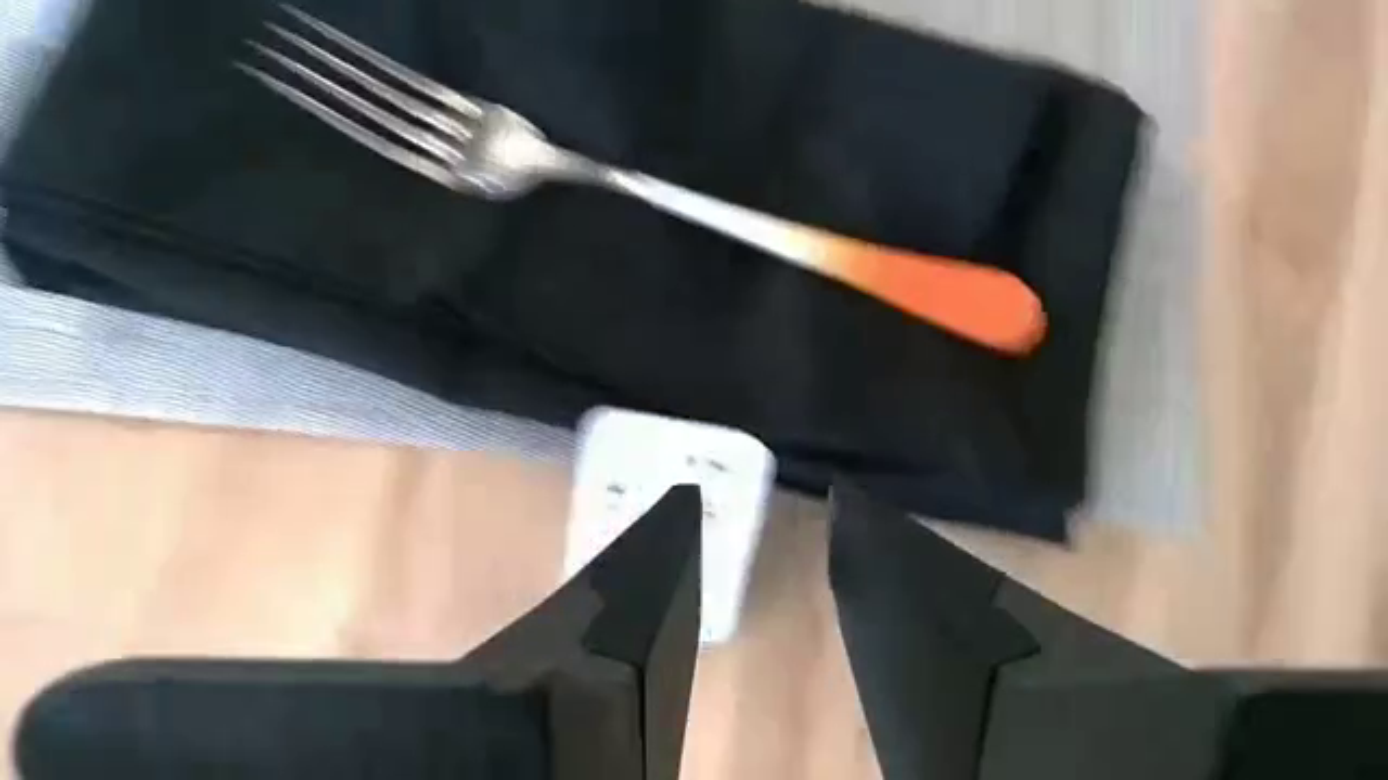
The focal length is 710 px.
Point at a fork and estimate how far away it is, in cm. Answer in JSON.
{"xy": [469, 144], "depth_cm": 15.6}
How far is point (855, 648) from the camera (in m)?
0.092
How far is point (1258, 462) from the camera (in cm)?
17.3
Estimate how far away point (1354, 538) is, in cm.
17.2
